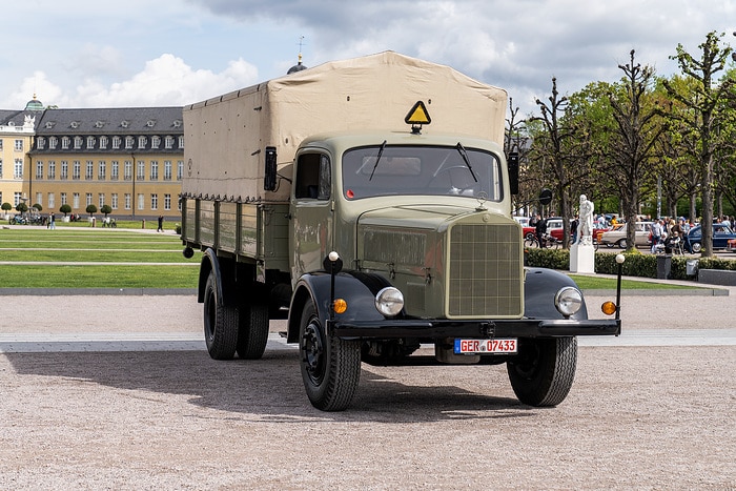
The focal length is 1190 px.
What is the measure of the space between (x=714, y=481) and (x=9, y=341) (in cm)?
1014

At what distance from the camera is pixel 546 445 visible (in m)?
8.35

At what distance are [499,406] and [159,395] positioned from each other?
119 inches

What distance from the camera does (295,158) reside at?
11664 millimetres

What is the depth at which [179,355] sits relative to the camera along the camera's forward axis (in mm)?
13820

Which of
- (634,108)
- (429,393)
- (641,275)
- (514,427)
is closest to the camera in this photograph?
(514,427)

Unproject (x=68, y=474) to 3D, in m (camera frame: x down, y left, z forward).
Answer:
(1.38, 1.80, 7.15)

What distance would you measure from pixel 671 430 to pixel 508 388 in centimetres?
261

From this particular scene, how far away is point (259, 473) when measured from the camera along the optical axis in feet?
23.7

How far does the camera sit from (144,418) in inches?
366

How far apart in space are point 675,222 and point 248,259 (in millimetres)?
44323

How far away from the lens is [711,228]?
37.5m

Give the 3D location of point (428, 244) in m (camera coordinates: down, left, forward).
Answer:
(-0.01, -0.48, 9.42)

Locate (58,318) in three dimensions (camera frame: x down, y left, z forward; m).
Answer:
(1.11, 4.74, 18.19)

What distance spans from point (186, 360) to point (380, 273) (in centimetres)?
412

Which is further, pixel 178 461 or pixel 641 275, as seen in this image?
pixel 641 275

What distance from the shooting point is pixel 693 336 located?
1673 centimetres

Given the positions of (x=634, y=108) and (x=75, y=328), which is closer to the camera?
(x=75, y=328)

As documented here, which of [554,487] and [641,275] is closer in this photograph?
[554,487]

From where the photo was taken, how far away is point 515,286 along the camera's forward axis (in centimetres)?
944

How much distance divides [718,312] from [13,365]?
531 inches

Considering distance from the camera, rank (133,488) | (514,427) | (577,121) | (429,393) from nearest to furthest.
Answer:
(133,488) < (514,427) < (429,393) < (577,121)

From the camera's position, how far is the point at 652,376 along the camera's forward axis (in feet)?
40.4
